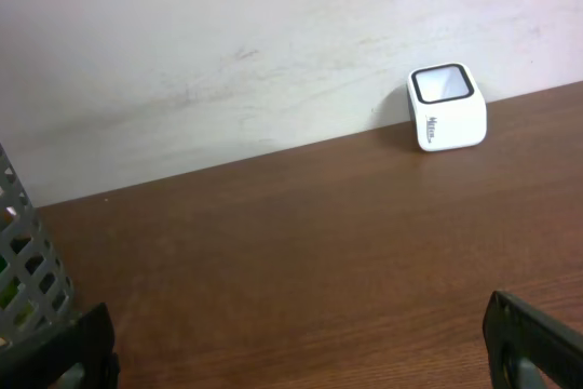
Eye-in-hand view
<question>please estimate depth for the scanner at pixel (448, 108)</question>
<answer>46.8 cm</answer>
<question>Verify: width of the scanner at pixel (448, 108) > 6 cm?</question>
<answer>Yep</answer>
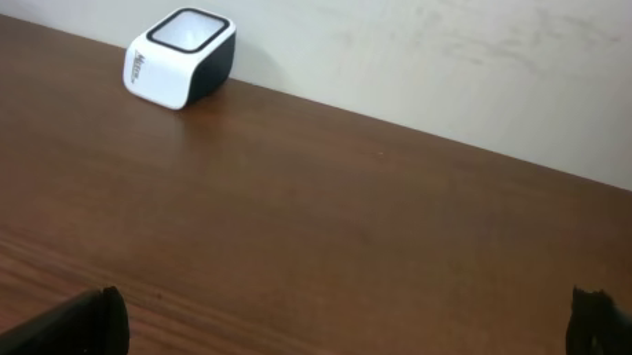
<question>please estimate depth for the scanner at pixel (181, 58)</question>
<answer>50.1 cm</answer>
